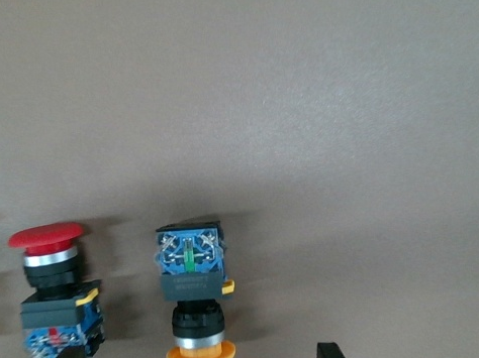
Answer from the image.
Q1. Taking x as the pixel column, increasing rightward, which object would argmax over x return: the yellow button at x=193, y=292 or the red button at x=55, y=292? Answer in JSON.
A1. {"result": "the yellow button"}

Q2. With sorted(objs, key=lambda o: o.x), would the red button at x=55, y=292 appear after or before a detection at the image's centre column? Answer in JSON.
A2. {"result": "before"}

